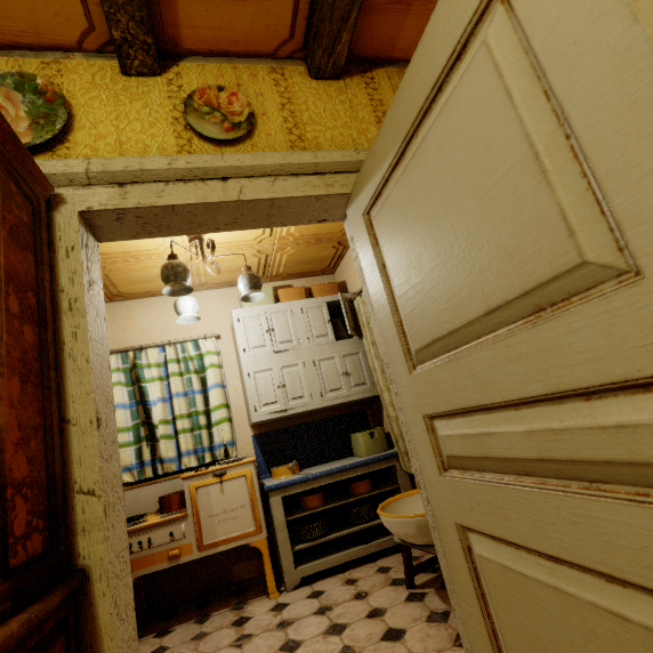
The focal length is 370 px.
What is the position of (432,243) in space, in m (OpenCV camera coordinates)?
(0.32, -0.25, 1.13)

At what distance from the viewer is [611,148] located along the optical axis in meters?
0.63

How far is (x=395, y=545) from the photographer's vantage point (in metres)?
3.32

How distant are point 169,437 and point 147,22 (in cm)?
316

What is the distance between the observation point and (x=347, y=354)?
3.73 metres

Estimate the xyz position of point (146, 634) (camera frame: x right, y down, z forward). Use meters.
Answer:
(-1.36, 2.32, 2.64)

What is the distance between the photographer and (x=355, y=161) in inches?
64.5

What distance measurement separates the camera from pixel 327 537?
3.07m

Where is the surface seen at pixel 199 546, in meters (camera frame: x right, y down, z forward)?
(-0.99, 1.71, 2.75)

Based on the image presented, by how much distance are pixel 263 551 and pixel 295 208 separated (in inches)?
105

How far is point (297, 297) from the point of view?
12.8 ft

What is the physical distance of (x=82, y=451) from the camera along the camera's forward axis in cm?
108

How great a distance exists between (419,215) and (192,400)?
10.2 ft

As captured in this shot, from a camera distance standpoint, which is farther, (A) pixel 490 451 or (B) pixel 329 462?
(B) pixel 329 462

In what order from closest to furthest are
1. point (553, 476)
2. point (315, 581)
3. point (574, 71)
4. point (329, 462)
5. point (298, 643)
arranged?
1. point (574, 71)
2. point (553, 476)
3. point (298, 643)
4. point (315, 581)
5. point (329, 462)

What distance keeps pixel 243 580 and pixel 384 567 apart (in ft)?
4.44

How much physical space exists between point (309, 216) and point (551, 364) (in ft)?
4.05

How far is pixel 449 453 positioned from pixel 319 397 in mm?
2375

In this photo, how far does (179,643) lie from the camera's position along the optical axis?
7.87 feet

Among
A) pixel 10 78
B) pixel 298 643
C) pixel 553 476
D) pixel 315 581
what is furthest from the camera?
pixel 315 581

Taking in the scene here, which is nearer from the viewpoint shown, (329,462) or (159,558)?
(159,558)

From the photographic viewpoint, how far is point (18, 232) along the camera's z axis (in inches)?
40.7

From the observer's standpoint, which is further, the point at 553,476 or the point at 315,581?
the point at 315,581
